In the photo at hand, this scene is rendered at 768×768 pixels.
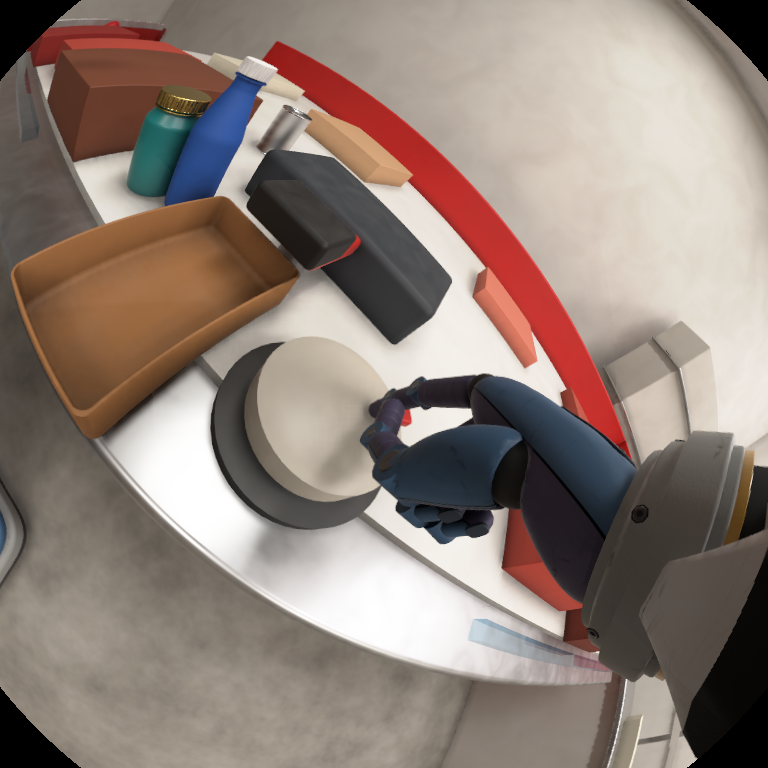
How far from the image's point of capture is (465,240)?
3.893ft

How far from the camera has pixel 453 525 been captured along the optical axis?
122 mm

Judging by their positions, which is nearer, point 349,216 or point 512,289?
point 349,216

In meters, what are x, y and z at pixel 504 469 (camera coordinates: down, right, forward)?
(0.025, 0.035, 0.079)

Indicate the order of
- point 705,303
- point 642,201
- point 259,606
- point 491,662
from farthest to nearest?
point 705,303 → point 642,201 → point 259,606 → point 491,662

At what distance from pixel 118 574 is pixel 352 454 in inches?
41.50

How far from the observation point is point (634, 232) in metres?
1.17

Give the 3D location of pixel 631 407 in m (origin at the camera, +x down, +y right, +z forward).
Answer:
(0.138, 1.458, 1.305)

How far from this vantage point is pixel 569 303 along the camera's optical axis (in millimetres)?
1600

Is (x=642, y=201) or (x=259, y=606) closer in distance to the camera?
(x=259, y=606)

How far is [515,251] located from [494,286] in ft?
1.48

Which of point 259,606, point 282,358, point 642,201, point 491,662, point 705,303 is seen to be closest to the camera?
point 282,358

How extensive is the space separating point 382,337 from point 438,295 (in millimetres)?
95

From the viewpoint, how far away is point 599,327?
159.1cm

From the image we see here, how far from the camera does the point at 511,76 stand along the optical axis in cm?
90.8

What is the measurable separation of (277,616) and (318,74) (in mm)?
2416

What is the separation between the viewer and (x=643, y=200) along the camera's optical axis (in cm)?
102.4

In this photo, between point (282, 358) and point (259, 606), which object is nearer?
point (282, 358)

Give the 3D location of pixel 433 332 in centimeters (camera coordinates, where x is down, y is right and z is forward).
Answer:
(-8.7, 8.4, 49.1)

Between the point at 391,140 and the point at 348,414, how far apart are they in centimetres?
137.5

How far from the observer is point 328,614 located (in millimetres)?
182

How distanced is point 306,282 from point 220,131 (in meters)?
0.20

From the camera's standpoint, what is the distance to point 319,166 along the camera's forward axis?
33.9 cm
